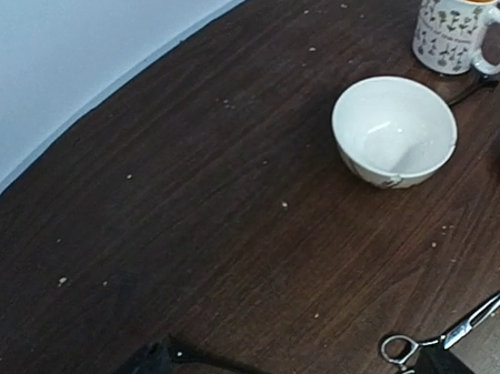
To drag the white bowl at <393, 133> toward the centre of the photo, which way should it be pulled, left or right?
Answer:
Left
If the image were mistakenly rotated a full 360 degrees, which side of centre would the white bowl at <393, 133> land on, left or right?
Answer:
Right
